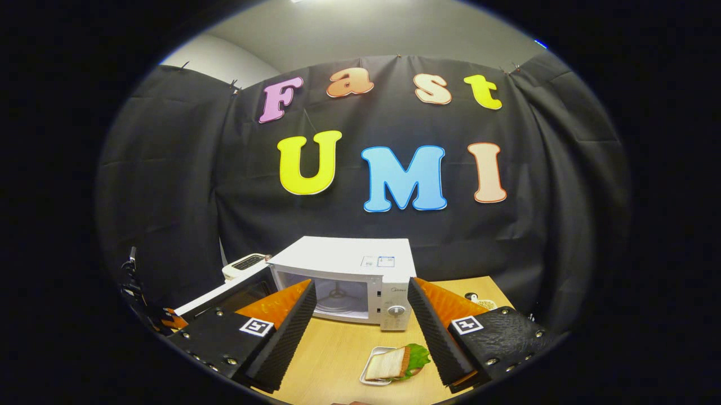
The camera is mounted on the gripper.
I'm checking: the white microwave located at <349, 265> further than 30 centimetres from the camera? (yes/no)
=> Yes
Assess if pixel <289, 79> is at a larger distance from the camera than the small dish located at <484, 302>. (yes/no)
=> Yes
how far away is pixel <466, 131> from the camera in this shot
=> Its depth is about 66.2 centimetres.
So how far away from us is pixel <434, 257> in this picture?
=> Depth: 73.4 centimetres.
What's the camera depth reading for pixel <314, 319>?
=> Pixel <314, 319> sits about 50.2 centimetres away.
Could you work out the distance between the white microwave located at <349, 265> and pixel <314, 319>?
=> Best guess: 30.3 centimetres.
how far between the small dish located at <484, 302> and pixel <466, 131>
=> About 82.2 centimetres, straight-line.
